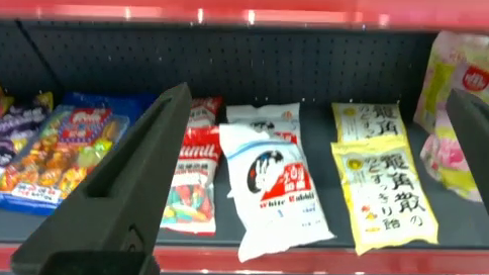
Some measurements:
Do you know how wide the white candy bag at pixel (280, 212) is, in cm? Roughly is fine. 10 cm
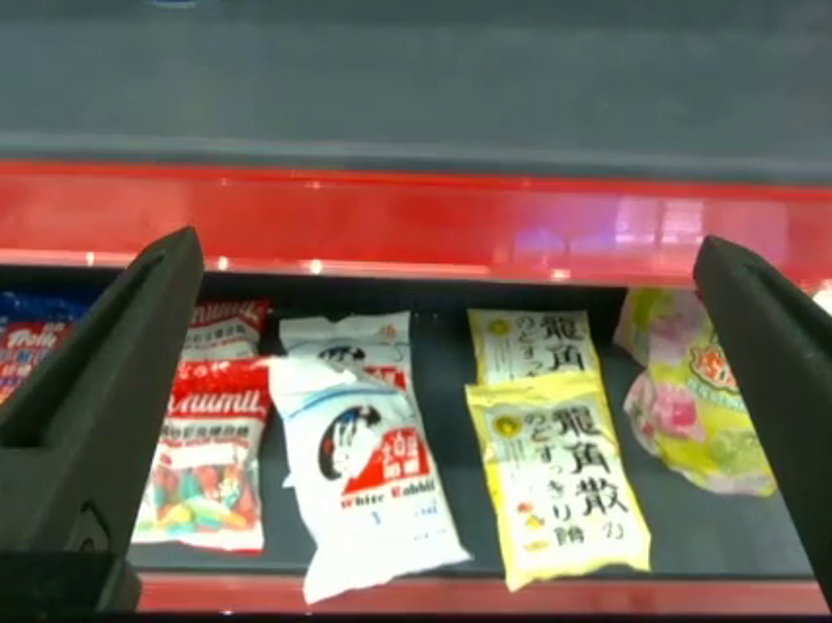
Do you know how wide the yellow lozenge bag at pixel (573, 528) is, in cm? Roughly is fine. 11 cm
